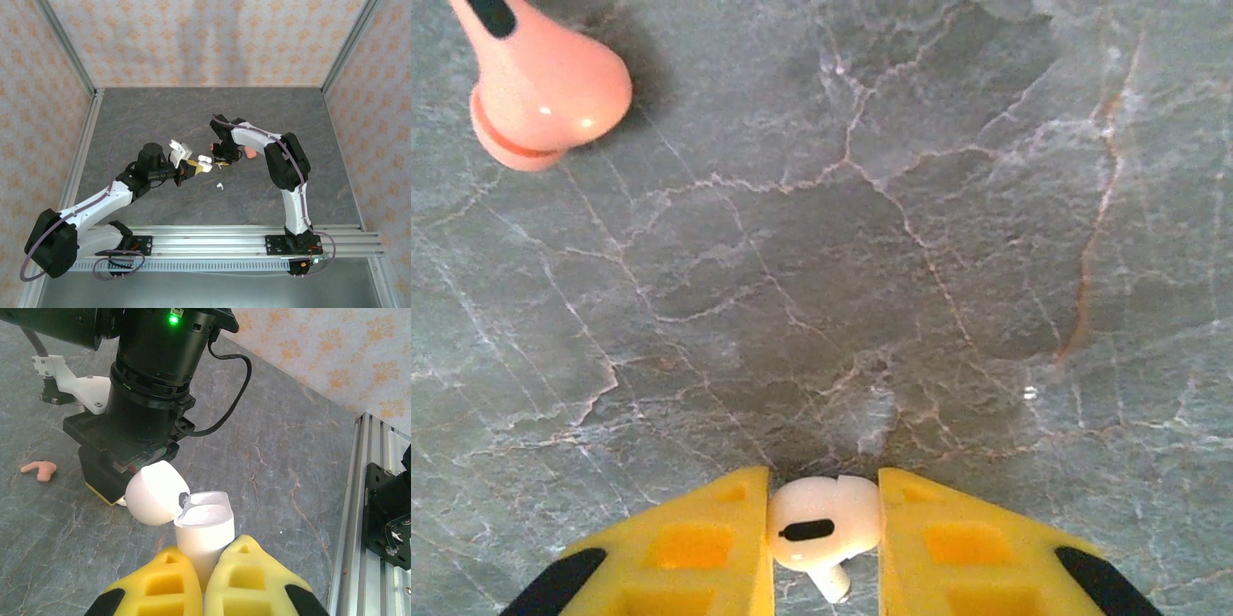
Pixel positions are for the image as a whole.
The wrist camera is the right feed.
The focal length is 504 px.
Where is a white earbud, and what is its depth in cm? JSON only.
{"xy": [819, 519], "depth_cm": 8.2}
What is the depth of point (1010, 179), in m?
0.065
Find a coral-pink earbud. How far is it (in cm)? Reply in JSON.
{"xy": [541, 89], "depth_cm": 5.8}
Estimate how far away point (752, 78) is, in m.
0.065
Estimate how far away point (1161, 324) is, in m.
0.070
